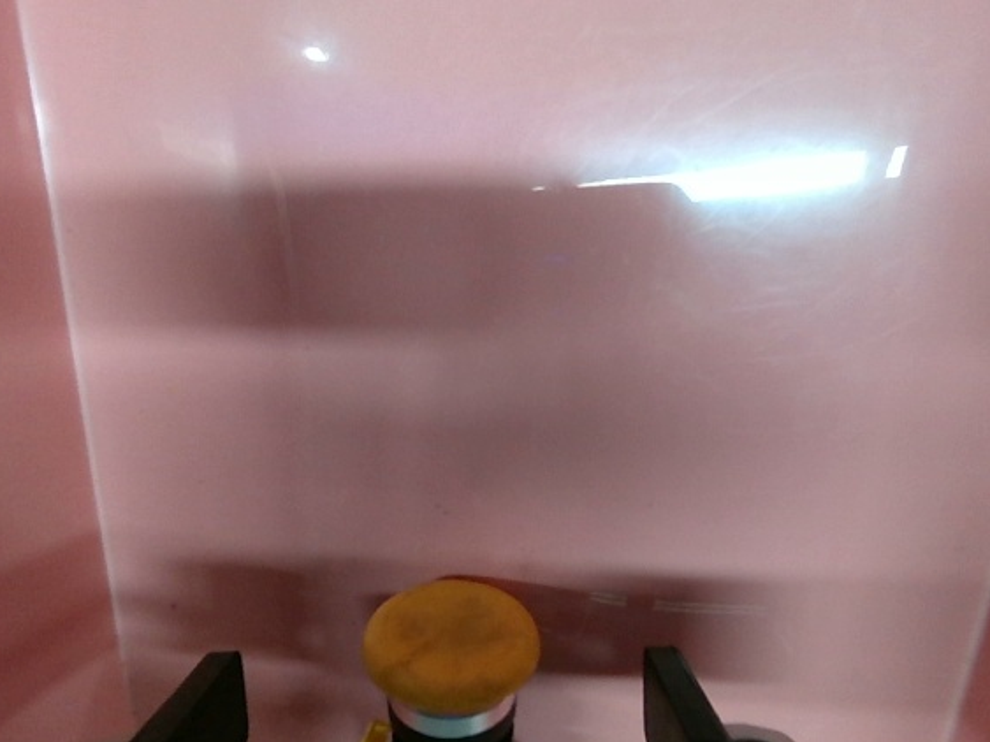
(1) Is 0.8 centimetres more than the distance from the fingertips to the orange cap at (449, 646)?
Solution: No
